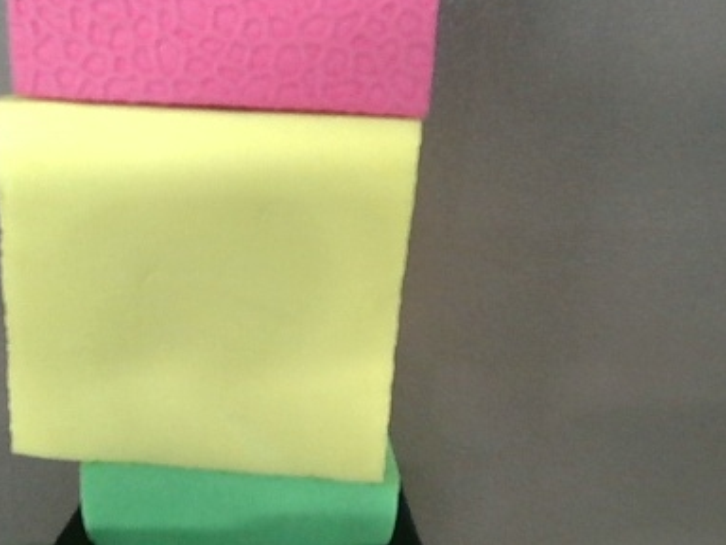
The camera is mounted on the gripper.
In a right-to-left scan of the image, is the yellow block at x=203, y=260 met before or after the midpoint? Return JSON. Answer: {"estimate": "after"}
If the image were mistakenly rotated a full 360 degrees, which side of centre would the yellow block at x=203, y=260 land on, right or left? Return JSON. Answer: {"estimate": "left"}
